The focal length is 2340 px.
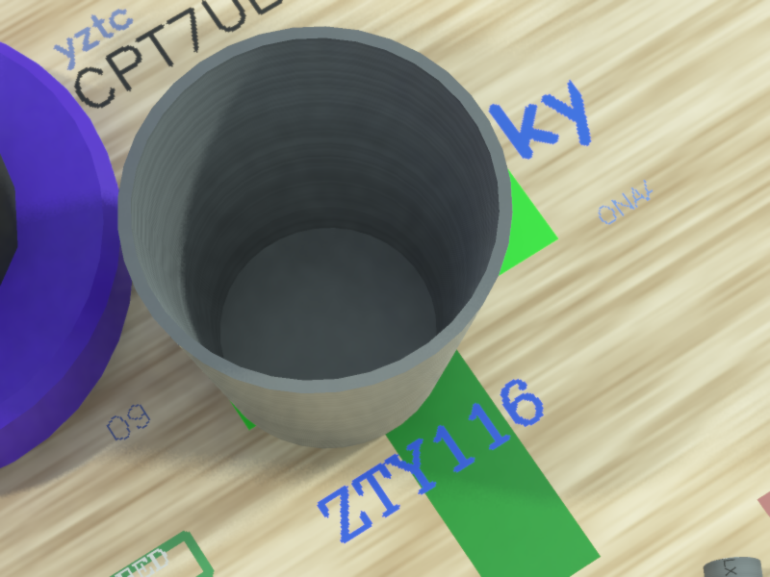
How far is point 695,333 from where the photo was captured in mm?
611

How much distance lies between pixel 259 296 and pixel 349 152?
52 mm

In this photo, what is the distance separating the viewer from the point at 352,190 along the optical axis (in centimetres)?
59.9

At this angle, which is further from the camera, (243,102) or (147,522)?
(147,522)

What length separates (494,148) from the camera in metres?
0.53

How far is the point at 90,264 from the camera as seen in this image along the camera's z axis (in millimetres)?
582

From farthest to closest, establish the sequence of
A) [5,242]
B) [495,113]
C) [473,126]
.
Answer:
[495,113]
[5,242]
[473,126]

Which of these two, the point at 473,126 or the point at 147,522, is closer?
the point at 473,126

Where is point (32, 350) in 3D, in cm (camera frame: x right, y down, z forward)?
(-8.6, 1.5, 57.4)

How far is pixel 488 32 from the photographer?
0.64 metres

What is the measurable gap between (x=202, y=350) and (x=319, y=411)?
37 millimetres

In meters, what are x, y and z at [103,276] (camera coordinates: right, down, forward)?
(-0.070, -0.003, 0.582)

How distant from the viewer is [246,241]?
0.61 metres

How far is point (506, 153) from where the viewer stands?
0.63 meters

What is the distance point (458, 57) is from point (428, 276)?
2.69 inches

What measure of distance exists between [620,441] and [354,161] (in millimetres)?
99

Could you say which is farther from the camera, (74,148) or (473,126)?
(74,148)

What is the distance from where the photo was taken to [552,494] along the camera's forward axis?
596 mm

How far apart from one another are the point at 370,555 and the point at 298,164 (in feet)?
0.33

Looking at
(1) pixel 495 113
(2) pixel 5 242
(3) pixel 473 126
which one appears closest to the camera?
(3) pixel 473 126

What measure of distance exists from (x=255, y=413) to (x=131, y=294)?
0.07 m

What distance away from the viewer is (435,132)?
554 millimetres

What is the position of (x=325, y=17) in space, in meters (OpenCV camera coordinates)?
(-0.016, -0.074, 0.643)
